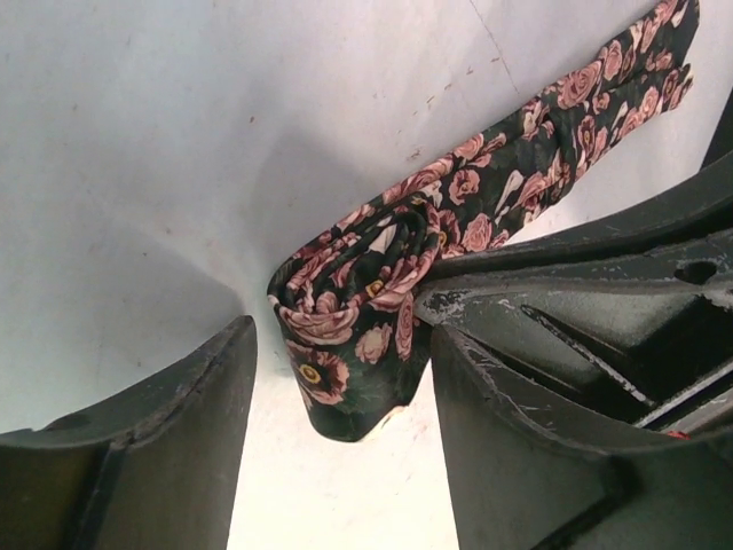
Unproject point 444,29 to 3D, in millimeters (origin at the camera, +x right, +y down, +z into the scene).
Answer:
(28, -90, 180)

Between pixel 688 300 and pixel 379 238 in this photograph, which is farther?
pixel 379 238

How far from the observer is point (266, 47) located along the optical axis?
12.9 centimetres

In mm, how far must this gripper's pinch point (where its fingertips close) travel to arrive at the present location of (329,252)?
27

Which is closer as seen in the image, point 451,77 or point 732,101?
point 451,77

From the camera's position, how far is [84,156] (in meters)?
0.104

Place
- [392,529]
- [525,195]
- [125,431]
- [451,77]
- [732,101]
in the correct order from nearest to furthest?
1. [125,431]
2. [451,77]
3. [525,195]
4. [392,529]
5. [732,101]

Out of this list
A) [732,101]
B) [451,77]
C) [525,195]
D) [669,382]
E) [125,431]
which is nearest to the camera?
[125,431]

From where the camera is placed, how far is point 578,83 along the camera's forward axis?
0.853 ft

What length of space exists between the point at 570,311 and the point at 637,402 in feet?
0.119

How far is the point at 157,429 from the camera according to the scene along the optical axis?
0.235 ft

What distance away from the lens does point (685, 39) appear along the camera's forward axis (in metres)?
0.384

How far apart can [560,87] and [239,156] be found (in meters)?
0.189

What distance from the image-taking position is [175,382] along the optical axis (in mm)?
94

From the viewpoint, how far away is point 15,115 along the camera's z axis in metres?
0.093

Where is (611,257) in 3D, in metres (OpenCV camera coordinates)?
(0.074, -0.005, 0.151)

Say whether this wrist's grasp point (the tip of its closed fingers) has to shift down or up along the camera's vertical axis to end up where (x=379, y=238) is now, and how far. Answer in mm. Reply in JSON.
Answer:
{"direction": "up", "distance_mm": 30}

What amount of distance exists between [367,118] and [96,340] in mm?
105

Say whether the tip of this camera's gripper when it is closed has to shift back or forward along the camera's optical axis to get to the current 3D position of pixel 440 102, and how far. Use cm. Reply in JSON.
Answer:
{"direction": "forward", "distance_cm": 4.1}

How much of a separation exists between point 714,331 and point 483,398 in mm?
87

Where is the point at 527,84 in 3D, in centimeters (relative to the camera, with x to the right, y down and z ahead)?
(7.6, -9.1, 23.6)

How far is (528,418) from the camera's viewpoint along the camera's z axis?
78mm

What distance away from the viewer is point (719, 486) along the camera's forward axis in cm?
4.0

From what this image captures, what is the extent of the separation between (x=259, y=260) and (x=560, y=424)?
0.099 m

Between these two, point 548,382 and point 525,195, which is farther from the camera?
point 525,195

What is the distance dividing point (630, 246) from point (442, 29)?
0.329 ft

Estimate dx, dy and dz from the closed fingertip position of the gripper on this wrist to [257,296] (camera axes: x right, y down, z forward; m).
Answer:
(-0.026, -0.011, 0.002)
